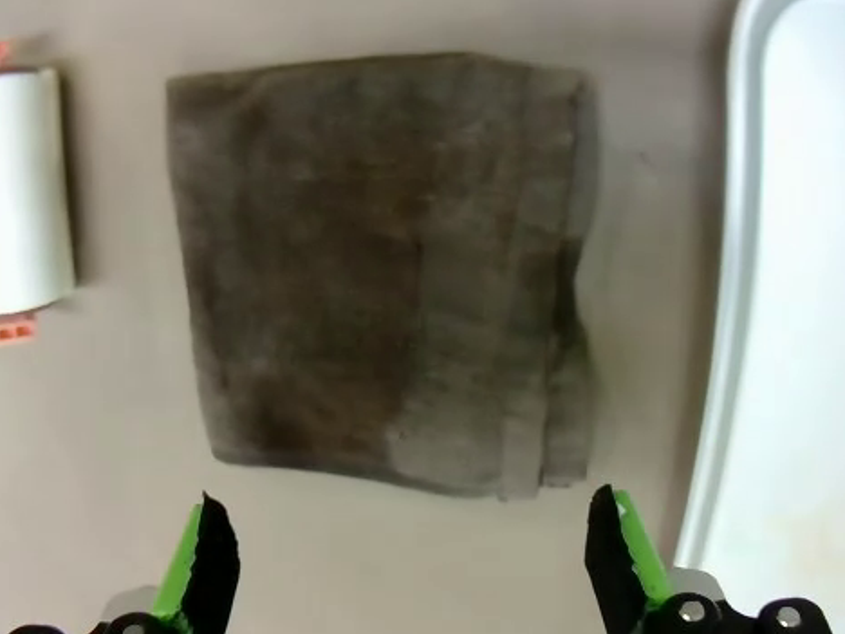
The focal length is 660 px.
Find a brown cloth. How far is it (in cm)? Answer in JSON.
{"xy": [381, 215], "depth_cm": 23.4}
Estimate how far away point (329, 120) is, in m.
0.23
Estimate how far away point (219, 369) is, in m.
0.28
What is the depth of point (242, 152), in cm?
24.4
